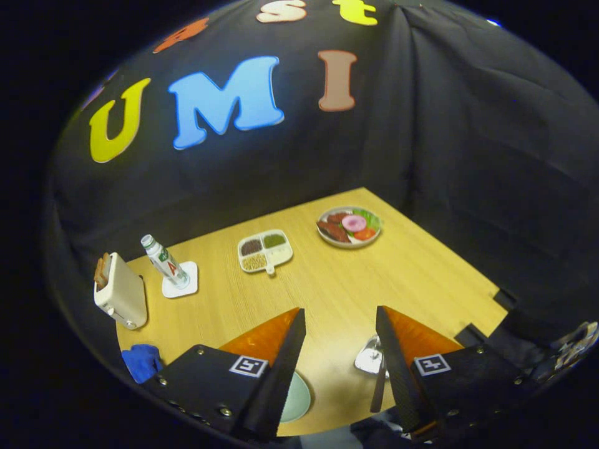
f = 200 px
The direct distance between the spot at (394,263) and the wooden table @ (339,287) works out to 16.9 cm.
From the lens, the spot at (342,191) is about 81.6 cm away.
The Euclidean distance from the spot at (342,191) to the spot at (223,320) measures 68.3 cm.
